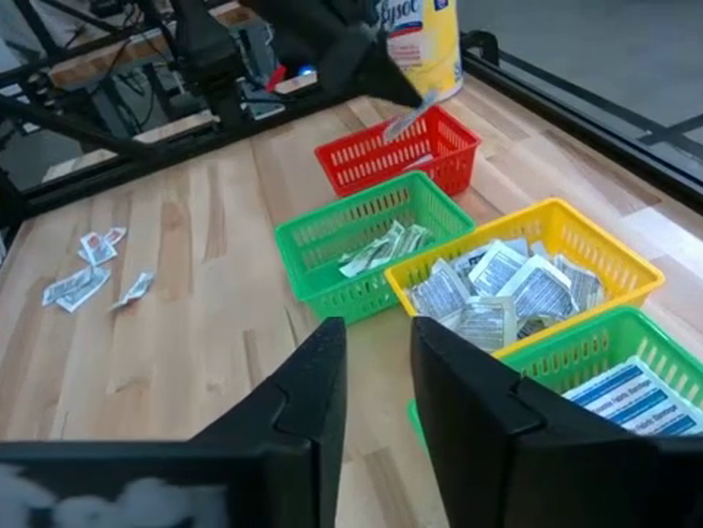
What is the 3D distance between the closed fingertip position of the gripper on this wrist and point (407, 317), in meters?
0.28

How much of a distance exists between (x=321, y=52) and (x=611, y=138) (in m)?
0.31

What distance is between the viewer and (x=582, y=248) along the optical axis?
345mm

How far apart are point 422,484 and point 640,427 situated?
0.411ft

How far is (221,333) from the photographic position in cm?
42.9

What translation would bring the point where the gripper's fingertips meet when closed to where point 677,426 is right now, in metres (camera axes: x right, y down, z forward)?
(0.161, 0.067, 0.139)

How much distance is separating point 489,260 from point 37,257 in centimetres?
58.3

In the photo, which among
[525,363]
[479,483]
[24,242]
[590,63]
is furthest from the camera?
[590,63]

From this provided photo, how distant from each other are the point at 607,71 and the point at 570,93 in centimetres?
24.8

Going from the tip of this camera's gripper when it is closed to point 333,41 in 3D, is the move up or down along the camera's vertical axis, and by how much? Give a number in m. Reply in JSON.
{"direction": "up", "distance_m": 0.184}

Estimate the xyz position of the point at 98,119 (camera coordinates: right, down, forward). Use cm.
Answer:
(-84.9, -48.5, 157.1)

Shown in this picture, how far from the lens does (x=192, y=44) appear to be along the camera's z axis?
2.067 feet

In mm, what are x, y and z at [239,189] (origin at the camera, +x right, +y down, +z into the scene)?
(-145, -96, 612)

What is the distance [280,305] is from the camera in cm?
43.7

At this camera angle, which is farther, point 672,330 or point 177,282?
point 177,282

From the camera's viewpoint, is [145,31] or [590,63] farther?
[590,63]

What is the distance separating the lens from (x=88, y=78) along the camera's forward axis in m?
1.48

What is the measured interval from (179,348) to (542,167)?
1.311 ft

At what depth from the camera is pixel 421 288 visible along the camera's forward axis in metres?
0.34

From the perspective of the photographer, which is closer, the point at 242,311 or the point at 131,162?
the point at 242,311

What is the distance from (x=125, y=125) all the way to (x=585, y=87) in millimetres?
1968

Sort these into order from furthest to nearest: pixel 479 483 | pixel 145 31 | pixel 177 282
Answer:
pixel 145 31
pixel 177 282
pixel 479 483

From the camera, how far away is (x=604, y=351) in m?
0.29

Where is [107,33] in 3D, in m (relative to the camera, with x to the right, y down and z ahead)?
(-0.801, -0.758, 1.531)

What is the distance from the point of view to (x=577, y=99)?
2.12 meters

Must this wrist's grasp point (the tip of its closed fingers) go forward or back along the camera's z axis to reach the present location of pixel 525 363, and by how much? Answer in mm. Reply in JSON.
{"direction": "forward", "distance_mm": 169}

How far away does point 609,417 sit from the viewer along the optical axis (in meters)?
0.26
